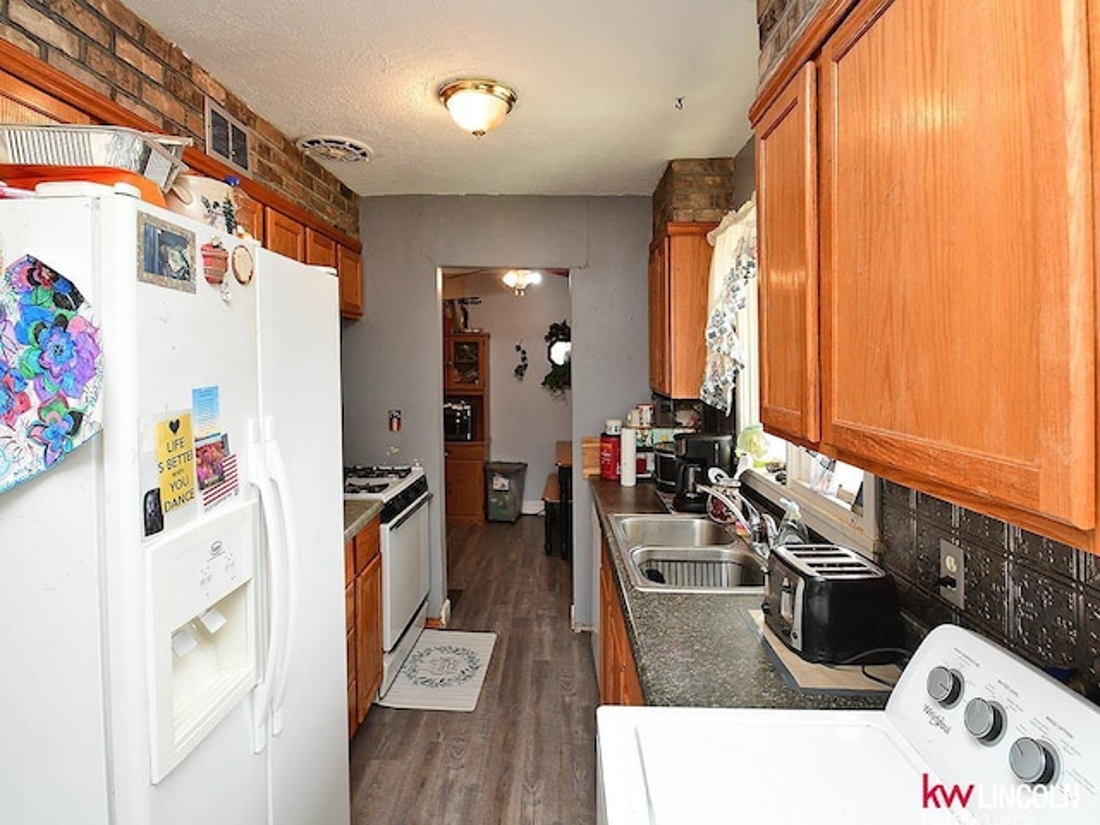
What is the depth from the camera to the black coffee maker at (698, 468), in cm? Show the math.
Opposite edges: (703, 433), (703, 512)
Physical size parallel to the image plane ≈ 34.7 cm
Size in pixels = 512 - 433 = 79 px
Focal length ≈ 630 px
Distance = focal length × physical size / size in pixels = 630 × 34.7 / 79 = 276.7 cm
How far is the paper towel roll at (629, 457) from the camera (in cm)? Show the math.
Opposite edges: (628, 427), (627, 487)
Physical size parallel to the image plane ≈ 31.4 cm
Size in pixels = √((628 - 627)² + (487 - 427)²) = 60 px
Distance = focal length × physical size / size in pixels = 630 × 31.4 / 60 = 329.7 cm
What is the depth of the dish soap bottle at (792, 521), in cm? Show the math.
Opposite edges: (792, 500), (792, 545)
Physical size parallel to the image plane ≈ 12.4 cm
Size in pixels = 545 - 500 = 45 px
Distance = focal length × physical size / size in pixels = 630 × 12.4 / 45 = 173.6 cm
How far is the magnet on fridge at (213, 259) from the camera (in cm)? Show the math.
Opposite edges: (213, 239), (218, 285)
Physical size parallel to the image plane ≈ 9.1 cm
Size in pixels = √((218 - 213)² + (285 - 239)²) = 46 px
Distance = focal length × physical size / size in pixels = 630 × 9.1 / 46 = 124.6 cm
